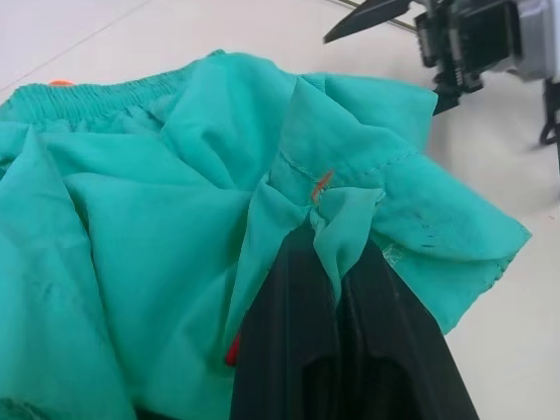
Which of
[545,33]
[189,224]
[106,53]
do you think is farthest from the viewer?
[106,53]

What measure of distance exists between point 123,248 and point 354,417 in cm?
6.6

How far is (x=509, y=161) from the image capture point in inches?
12.10

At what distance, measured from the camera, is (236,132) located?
14.5 centimetres

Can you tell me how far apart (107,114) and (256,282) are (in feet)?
0.426

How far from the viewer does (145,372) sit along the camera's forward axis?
9.0cm

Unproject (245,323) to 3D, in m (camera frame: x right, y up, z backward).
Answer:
(-0.005, -0.018, -0.063)

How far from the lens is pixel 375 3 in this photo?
227mm

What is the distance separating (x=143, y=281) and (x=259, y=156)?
66 mm

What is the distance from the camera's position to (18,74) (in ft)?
0.844

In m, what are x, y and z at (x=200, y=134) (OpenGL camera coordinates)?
(-0.027, 0.026, -0.136)

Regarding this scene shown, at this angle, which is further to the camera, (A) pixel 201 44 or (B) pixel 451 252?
(A) pixel 201 44

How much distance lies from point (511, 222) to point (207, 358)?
0.074m

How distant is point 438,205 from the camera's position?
3.49 inches

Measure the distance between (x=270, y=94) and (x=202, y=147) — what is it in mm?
33

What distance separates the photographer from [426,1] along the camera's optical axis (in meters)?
0.226

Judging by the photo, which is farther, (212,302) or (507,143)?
(507,143)

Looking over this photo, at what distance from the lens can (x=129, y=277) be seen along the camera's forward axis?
0.096 metres

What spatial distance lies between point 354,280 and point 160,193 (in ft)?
0.203

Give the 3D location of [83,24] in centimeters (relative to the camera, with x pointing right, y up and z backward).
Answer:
(-15.1, 14.3, -30.4)

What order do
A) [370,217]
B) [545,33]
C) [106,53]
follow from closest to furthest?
[370,217] < [545,33] < [106,53]

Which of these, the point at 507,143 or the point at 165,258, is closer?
the point at 165,258

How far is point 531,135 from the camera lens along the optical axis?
328mm
